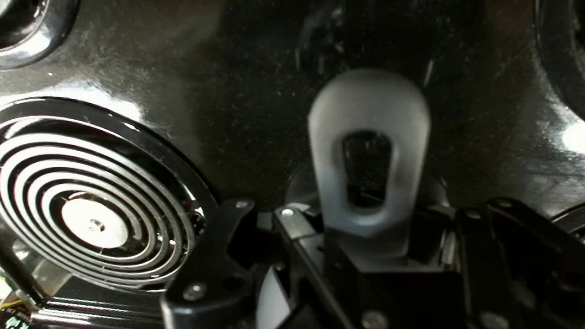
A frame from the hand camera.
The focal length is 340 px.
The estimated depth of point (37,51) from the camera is 220 mm.
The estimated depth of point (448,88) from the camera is 199 mm.
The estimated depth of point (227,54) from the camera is 206 mm.
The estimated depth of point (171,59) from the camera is 214 mm.
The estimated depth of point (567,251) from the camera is 108 mm.
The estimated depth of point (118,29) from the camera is 207 mm.
